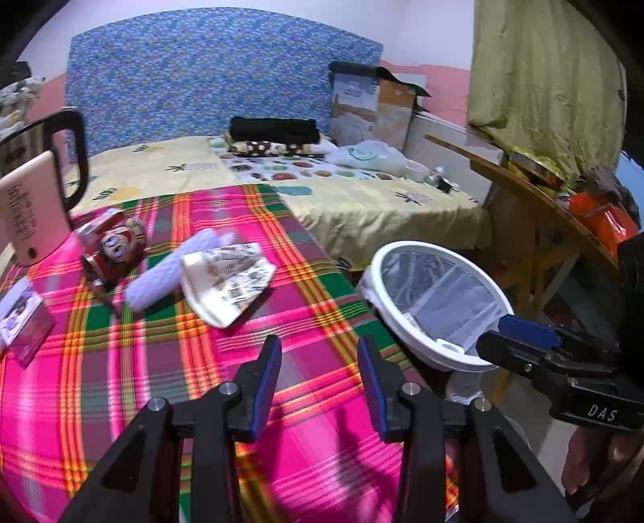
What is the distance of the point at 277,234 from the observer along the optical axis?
1.131 ft

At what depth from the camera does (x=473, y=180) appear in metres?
1.011

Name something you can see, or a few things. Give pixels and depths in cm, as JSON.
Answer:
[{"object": "tabletop", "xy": [169, 362], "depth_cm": 17.0}]

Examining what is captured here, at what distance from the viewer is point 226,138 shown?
1.027 m

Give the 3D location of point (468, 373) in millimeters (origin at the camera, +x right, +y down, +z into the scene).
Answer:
(175, 110, 235)

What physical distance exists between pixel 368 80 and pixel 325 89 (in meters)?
0.369

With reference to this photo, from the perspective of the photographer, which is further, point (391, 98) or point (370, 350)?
point (391, 98)

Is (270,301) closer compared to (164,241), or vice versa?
(270,301)

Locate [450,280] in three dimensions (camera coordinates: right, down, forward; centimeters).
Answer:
(23.6, 0.4, 40.1)

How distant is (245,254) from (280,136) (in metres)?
0.971

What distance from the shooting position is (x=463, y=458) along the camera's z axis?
52 millimetres

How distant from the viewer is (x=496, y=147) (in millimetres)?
816

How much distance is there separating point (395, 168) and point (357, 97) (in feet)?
1.552

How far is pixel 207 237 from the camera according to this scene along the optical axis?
8.57 inches

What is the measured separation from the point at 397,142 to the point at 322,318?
4.436 feet

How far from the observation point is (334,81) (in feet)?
3.716

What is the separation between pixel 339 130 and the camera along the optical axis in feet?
4.236

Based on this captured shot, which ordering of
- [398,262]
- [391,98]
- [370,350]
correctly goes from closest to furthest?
[370,350]
[398,262]
[391,98]
